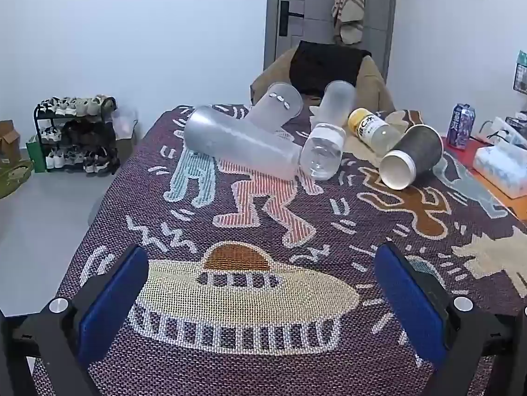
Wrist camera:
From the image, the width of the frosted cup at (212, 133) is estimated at 0.070 metres.
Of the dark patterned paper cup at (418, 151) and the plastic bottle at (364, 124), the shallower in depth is the dark patterned paper cup.
